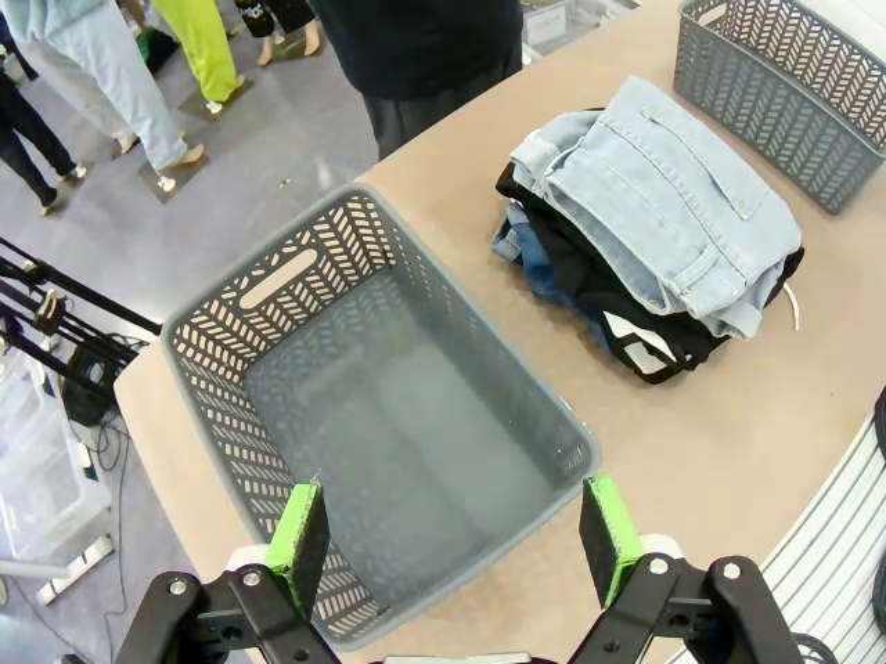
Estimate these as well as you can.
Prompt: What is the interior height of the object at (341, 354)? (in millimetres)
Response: Around 118 millimeters.

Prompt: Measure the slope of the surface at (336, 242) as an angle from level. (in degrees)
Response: Around 86 deg.

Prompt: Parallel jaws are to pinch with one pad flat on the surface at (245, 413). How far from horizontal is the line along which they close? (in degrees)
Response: Around 3 deg.

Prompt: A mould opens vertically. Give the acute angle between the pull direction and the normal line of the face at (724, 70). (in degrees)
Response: Around 86 deg.

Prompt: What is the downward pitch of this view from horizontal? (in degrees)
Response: Around 66 deg.

